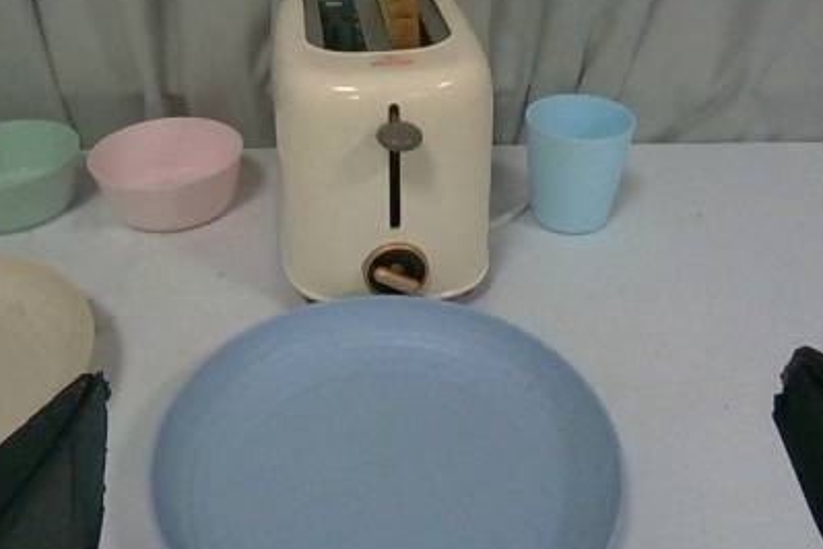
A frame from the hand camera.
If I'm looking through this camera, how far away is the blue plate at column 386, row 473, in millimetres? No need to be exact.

410 mm

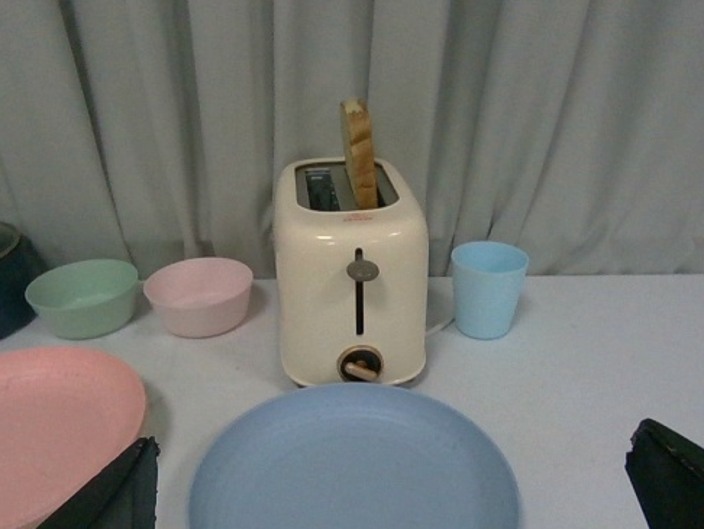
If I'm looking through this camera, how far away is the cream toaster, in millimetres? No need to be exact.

447 mm

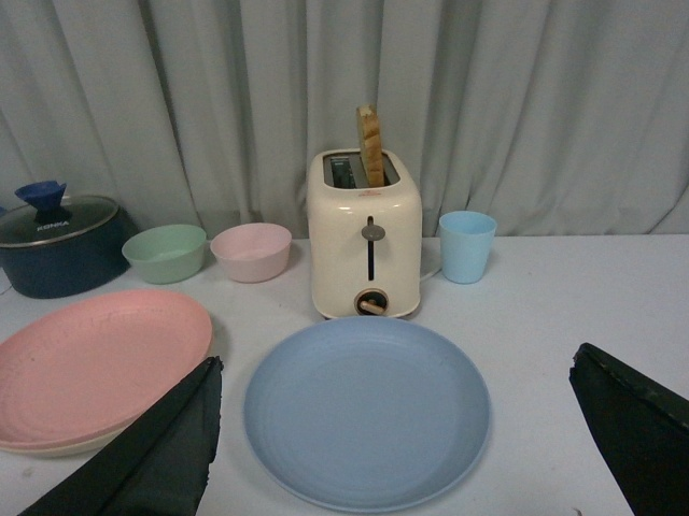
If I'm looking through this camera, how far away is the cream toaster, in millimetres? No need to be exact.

446 mm

